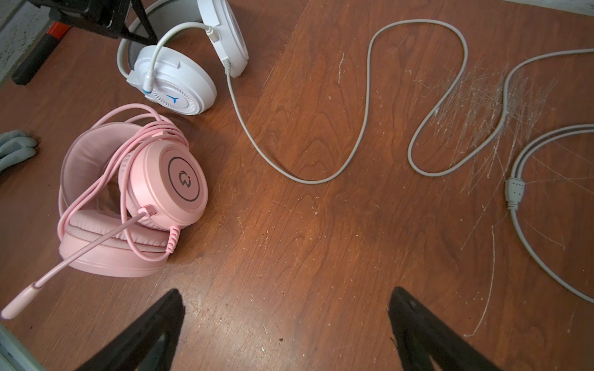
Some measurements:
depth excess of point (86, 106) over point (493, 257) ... 104 mm
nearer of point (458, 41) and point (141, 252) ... point (141, 252)
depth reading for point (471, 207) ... 258 mm
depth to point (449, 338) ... 70 mm
